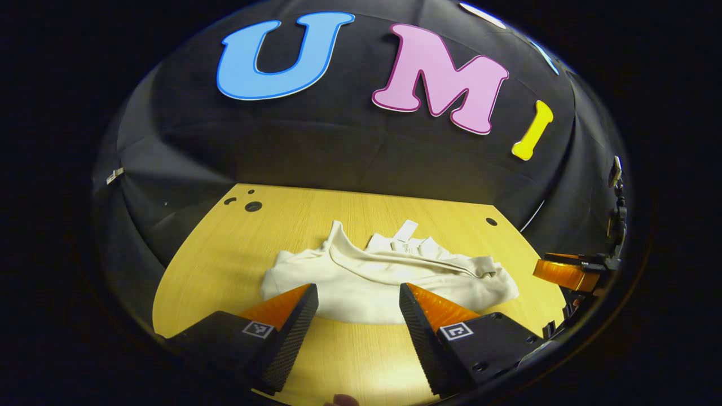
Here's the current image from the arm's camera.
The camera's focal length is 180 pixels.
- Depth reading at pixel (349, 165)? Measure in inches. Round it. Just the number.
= 19
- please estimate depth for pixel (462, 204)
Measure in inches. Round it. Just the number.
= 26
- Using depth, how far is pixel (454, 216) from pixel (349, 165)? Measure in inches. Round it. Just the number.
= 16
